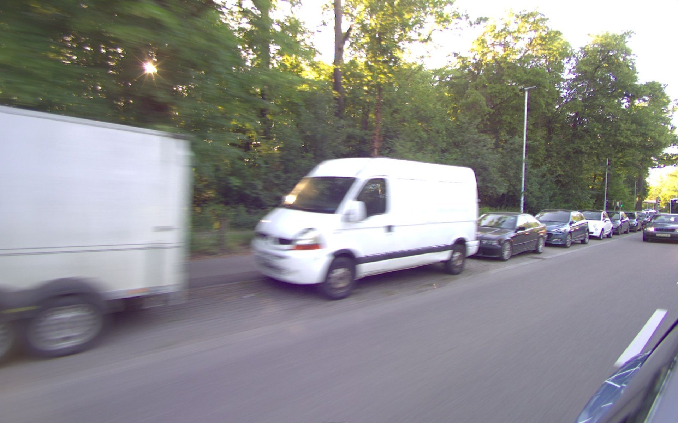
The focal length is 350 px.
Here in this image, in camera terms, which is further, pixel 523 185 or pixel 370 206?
pixel 523 185

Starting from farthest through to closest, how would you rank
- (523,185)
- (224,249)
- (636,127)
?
(636,127) > (523,185) > (224,249)

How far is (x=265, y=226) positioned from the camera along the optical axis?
6.26 meters

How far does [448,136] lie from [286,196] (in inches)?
943

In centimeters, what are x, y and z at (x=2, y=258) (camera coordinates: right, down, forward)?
(-317, 47, 335)

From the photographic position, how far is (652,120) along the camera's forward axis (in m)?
28.3

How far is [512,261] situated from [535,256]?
162 cm

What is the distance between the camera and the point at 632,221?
76.8ft

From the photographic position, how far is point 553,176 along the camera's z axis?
29323 mm

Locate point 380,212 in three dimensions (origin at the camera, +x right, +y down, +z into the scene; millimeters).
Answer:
(827, 79, 6269)

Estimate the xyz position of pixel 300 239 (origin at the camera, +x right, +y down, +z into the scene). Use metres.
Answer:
(-0.54, 0.49, 5.60)

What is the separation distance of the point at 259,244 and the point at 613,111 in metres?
38.8

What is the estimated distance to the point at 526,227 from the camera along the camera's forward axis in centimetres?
1084

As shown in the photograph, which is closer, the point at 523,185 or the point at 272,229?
the point at 272,229

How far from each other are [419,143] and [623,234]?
43.0ft

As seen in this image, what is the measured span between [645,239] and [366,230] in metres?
19.2

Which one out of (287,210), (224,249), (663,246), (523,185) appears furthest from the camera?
(523,185)

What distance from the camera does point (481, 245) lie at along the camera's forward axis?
1006 cm

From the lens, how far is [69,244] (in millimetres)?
3665

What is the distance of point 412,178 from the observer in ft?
22.8

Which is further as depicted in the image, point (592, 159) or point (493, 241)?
point (592, 159)

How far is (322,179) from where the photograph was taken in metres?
6.63

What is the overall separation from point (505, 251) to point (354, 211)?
5525mm
